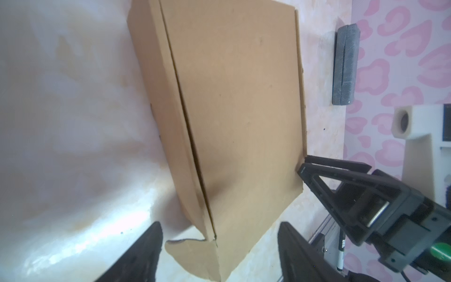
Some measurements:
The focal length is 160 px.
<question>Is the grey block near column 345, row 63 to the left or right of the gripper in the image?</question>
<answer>right</answer>
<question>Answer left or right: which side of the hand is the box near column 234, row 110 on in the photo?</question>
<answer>right</answer>
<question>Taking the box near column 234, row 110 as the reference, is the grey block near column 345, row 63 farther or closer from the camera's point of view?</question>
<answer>farther</answer>
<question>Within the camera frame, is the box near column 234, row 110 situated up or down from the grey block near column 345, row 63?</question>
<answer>down</answer>
